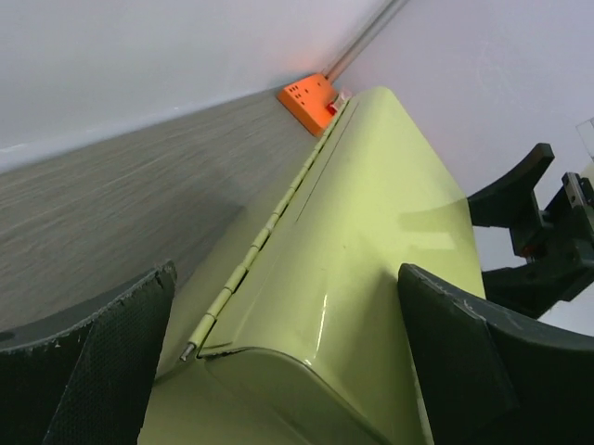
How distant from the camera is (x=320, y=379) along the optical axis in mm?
109

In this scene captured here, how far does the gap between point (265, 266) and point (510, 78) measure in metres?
0.759

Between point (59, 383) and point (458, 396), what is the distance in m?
0.095

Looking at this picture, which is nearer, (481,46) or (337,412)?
(337,412)

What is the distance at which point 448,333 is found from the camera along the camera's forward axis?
101mm

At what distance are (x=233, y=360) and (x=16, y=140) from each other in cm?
27.1

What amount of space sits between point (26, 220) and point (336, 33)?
0.594 meters

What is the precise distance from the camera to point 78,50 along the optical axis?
24.9 cm

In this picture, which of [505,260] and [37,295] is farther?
[505,260]

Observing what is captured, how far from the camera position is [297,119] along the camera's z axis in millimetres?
626

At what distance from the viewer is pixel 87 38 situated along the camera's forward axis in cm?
24.7

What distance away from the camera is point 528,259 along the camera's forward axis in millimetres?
346

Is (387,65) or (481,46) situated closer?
(481,46)

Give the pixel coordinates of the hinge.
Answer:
(251,255)

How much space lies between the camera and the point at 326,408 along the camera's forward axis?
0.113m

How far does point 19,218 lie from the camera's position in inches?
10.14

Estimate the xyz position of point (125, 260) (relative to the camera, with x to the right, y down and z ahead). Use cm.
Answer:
(-13.8, 2.9, 29.2)

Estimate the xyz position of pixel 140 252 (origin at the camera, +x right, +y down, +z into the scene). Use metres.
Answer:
(-0.132, 0.024, 0.304)
